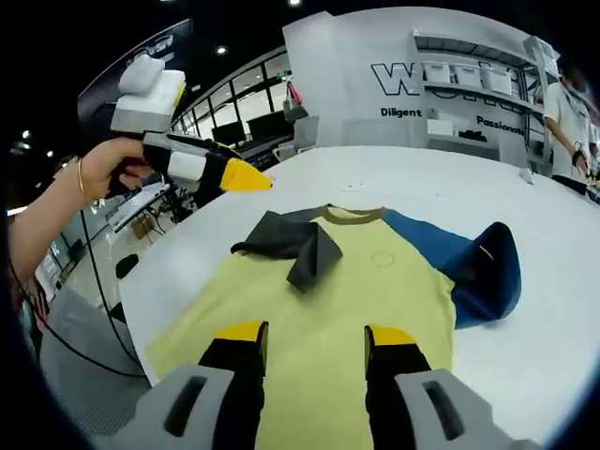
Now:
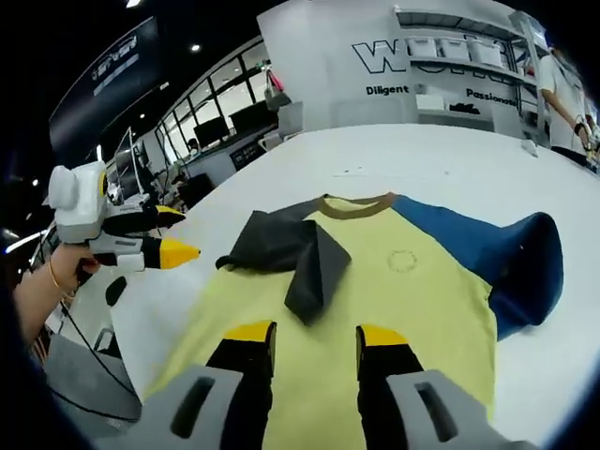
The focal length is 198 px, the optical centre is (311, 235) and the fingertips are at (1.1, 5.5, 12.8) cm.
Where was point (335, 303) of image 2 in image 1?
[326, 284]
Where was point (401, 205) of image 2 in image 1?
[390, 218]
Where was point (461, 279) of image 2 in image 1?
[429, 276]
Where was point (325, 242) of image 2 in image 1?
[324, 239]
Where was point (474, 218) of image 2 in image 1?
[452, 232]
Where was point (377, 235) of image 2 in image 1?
[366, 238]
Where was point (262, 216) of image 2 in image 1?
[274, 216]
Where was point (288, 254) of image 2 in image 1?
[292, 244]
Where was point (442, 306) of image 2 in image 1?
[411, 294]
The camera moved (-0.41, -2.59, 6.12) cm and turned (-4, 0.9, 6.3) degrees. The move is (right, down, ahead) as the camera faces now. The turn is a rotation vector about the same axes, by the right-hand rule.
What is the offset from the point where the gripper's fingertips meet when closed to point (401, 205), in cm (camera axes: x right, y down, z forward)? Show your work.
In image 1: (390, 218)
Lens distortion: too large to triangulate
Estimated depth ≈ 28.1 cm
Right of the camera ≈ 13.9 cm
Down from the camera ≈ -4.6 cm
Offset = (right, down, depth) - fingertips = (13.9, -4.6, 28.1) - (1.1, 5.5, 12.8) = (12.8, -10.1, 15.3) cm
Is that point where the fingertips would close? no
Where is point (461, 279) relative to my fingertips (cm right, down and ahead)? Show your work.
In image 1: (429, 276)
Lens distortion: too large to triangulate
Estimated depth ≈ 16.0 cm
Right of the camera ≈ 15.7 cm
Down from the camera ≈ 4.6 cm
Offset = (right, down, depth) - fingertips = (15.7, 4.6, 16.0) - (1.1, 5.5, 12.8) = (14.6, -0.9, 3.2) cm
Is that point where the fingertips would close? no
